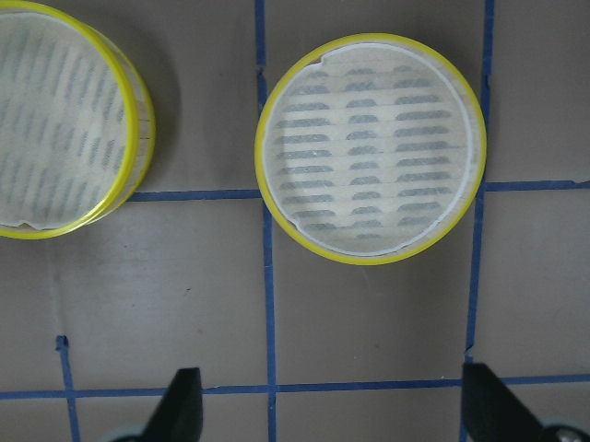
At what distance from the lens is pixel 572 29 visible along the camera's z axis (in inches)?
17.16

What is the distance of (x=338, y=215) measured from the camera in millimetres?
447

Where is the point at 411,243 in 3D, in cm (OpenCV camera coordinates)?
(11.8, 2.2, 44.0)

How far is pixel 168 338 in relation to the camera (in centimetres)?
49.5

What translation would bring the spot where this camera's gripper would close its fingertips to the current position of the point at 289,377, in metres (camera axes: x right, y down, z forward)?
(-0.021, 0.125, 0.346)

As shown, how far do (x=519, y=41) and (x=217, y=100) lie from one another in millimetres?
318

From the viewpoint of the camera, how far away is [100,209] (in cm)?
39.7

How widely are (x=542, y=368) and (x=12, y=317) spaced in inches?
24.51

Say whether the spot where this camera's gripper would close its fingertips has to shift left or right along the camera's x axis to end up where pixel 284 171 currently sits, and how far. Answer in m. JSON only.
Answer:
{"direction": "left", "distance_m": 0.024}

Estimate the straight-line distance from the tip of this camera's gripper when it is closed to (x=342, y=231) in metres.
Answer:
0.29

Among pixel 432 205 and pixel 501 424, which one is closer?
pixel 501 424

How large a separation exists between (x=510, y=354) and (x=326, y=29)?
1.385 ft

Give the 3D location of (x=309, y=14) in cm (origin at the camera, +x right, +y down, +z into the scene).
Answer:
(1.3, -21.1, 43.2)

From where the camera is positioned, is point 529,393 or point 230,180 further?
point 529,393

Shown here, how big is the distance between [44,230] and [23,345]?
0.17m

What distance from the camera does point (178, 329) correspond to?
1.619 ft

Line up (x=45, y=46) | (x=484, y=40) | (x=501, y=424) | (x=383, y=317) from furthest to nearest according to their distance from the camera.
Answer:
(x=383, y=317) > (x=484, y=40) > (x=45, y=46) > (x=501, y=424)

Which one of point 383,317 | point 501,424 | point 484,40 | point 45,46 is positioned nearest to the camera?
point 501,424

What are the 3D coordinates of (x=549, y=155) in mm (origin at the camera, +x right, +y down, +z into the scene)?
(274, -73, 461)

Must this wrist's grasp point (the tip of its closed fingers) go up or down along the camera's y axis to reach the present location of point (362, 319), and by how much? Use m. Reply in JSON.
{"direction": "down", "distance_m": 0.054}

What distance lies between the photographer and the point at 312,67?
0.41 metres

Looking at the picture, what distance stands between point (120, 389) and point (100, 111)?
0.32 metres

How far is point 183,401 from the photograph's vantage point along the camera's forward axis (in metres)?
0.12

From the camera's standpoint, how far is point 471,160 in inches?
16.61

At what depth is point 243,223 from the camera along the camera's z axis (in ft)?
1.55

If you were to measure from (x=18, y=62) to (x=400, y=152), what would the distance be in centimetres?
38.1

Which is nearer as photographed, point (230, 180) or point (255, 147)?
point (255, 147)
